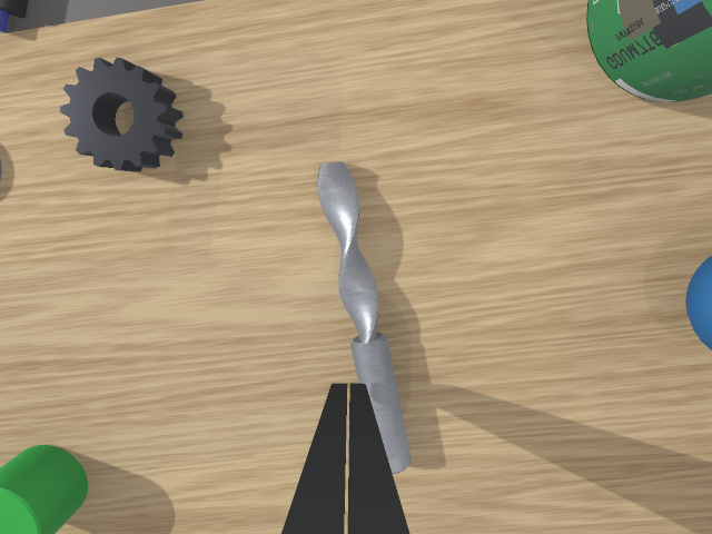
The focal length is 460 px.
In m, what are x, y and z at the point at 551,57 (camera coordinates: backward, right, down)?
(-0.144, 0.061, -0.066)

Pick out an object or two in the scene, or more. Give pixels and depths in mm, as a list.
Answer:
- gear (104, 106): 146 mm
- cylinder (40, 491): 155 mm

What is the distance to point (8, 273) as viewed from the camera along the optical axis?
0.164 metres

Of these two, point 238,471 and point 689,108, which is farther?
point 238,471

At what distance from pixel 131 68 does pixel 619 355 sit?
0.185 meters

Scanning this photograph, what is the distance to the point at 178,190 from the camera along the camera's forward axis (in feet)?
0.513

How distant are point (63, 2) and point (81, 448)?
0.157 m

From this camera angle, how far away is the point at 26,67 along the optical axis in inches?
5.99

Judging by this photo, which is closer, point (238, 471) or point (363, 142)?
point (363, 142)

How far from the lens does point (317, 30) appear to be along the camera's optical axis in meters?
0.146

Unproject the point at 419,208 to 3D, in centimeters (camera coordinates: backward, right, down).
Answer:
(-15.3, 2.1, -1.9)

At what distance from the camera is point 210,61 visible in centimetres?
14.9

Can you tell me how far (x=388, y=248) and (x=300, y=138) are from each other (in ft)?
0.153

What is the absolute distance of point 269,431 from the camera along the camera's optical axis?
16.9cm

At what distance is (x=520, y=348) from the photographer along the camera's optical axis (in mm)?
159

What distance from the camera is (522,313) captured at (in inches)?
6.20
